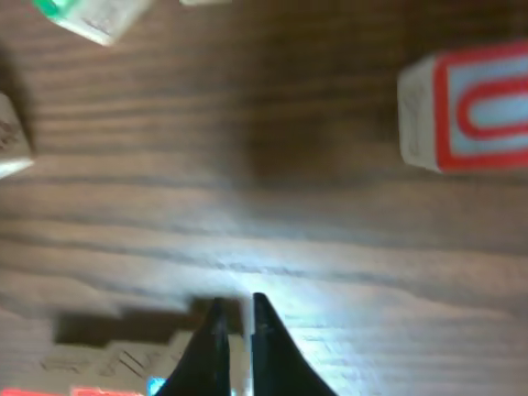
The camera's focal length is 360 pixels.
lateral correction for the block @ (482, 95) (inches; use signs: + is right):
2.5
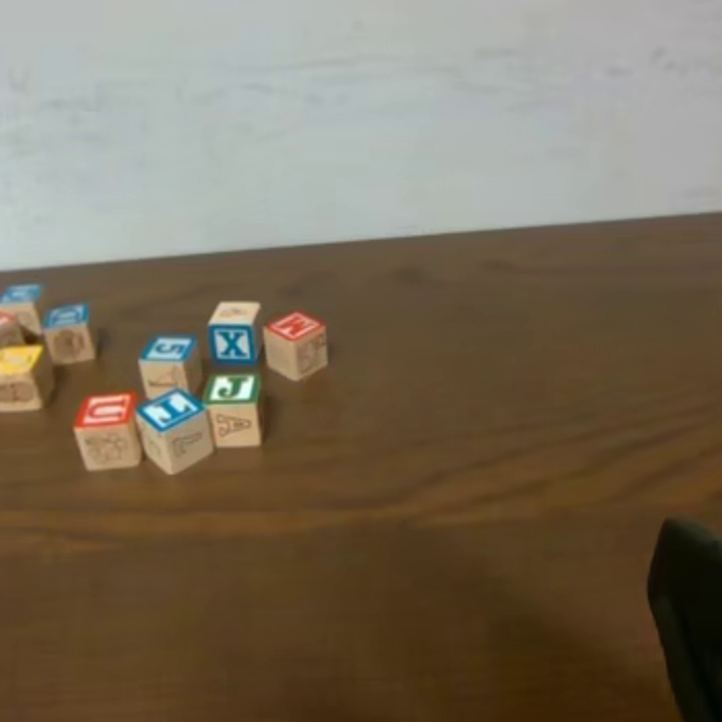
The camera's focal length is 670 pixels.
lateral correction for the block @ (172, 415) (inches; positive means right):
-2.7
